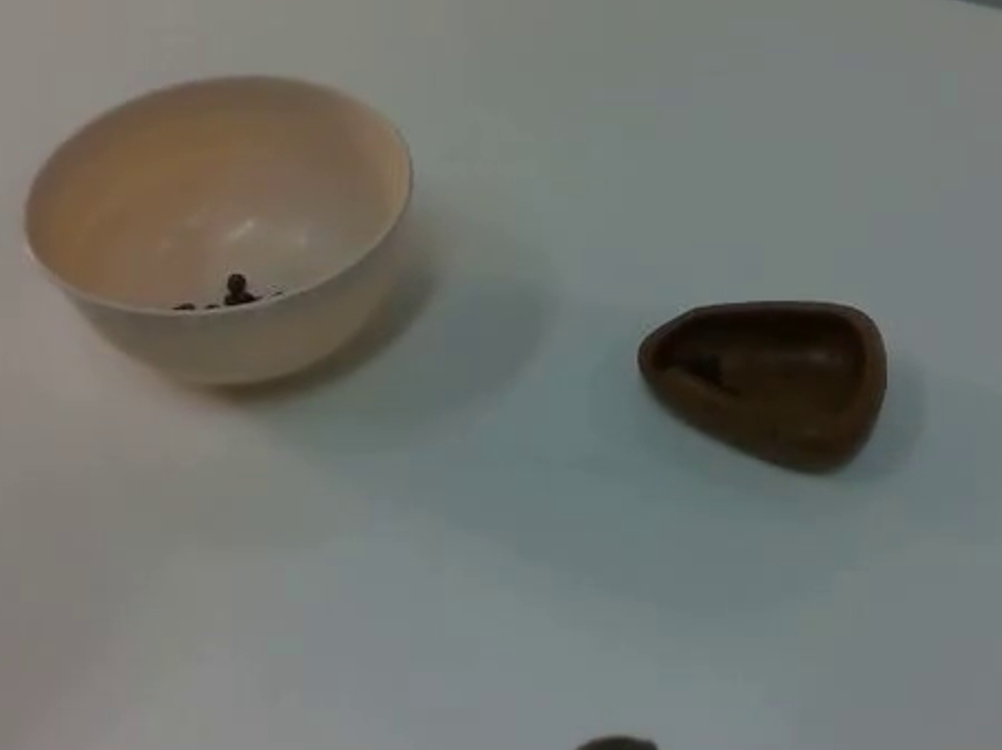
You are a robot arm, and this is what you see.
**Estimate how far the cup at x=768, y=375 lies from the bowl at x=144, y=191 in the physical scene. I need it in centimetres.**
Just about 26.9 cm.

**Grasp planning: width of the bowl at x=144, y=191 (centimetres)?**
That'd be about 14.0 cm.

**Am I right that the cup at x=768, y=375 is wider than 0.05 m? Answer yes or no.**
Yes

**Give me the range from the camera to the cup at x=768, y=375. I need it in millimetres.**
About 524 mm.

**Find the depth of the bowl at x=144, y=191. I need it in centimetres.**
Roughly 56.4 cm.

